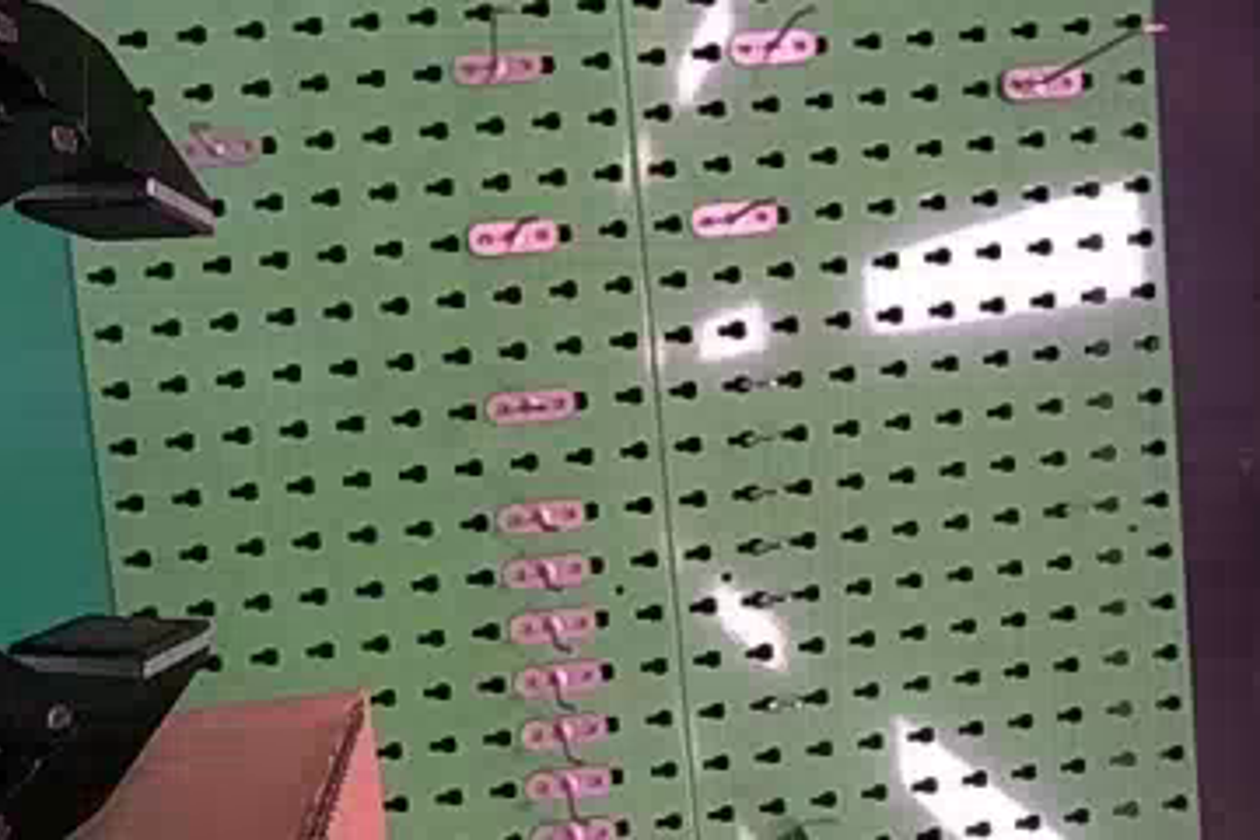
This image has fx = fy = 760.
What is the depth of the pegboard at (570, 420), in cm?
77.7
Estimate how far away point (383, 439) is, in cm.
75.3
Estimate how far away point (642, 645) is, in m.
0.77
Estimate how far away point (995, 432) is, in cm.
77.5
